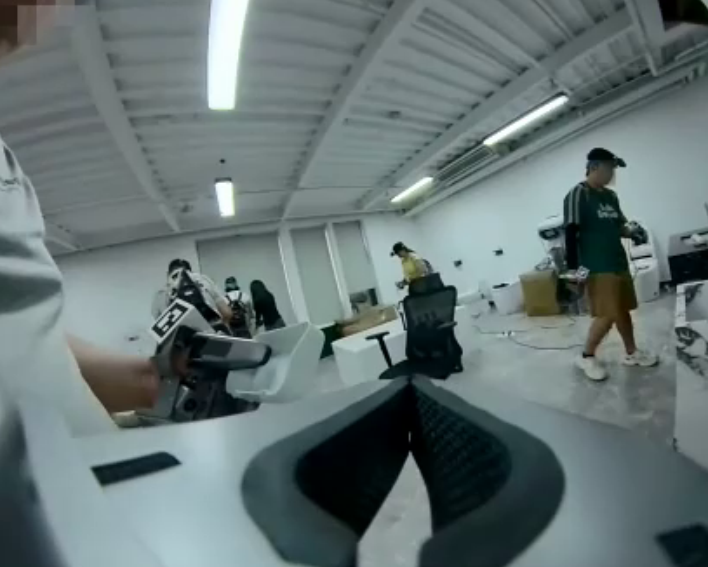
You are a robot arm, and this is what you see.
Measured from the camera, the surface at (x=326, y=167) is 3.6 m away.
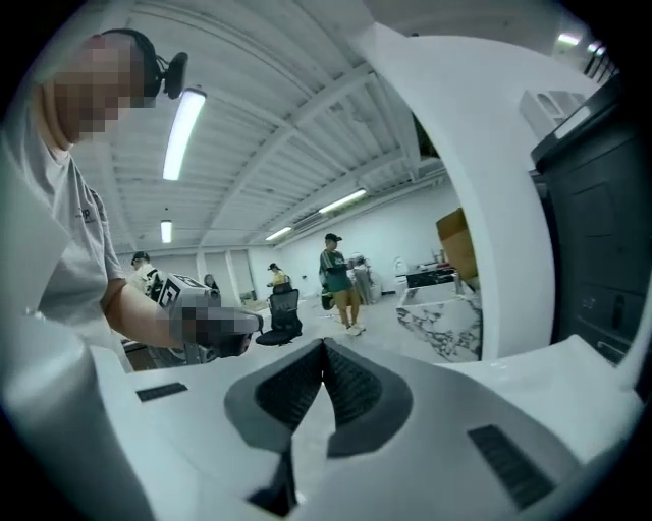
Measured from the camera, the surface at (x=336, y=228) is 4.8 m away.
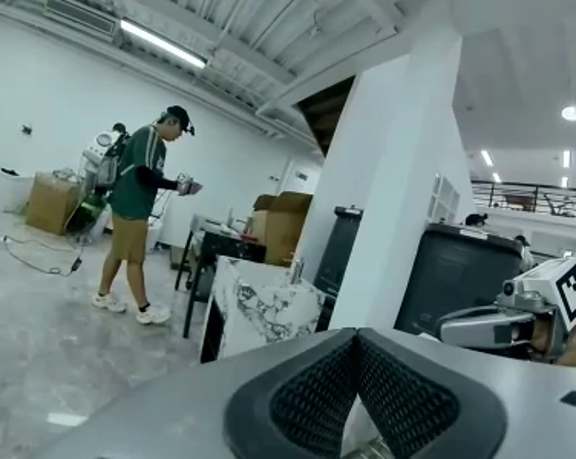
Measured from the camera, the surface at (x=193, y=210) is 3.9 m away.
